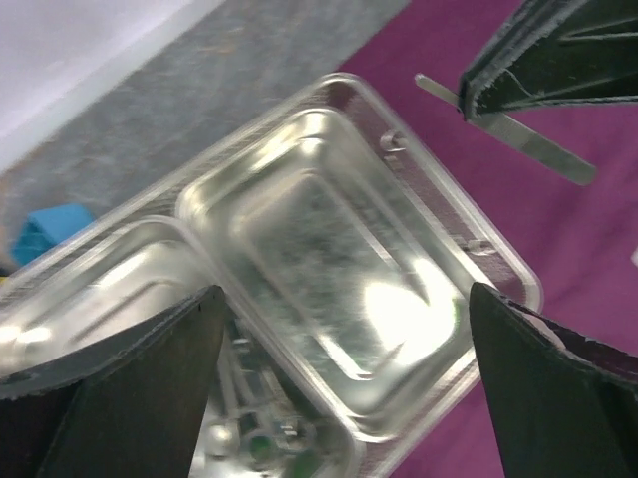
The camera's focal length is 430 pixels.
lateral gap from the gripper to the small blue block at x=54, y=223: 21.2 cm left
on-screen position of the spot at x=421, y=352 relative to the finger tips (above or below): below
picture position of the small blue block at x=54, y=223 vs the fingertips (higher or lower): higher
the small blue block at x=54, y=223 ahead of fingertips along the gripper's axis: 12.7 cm
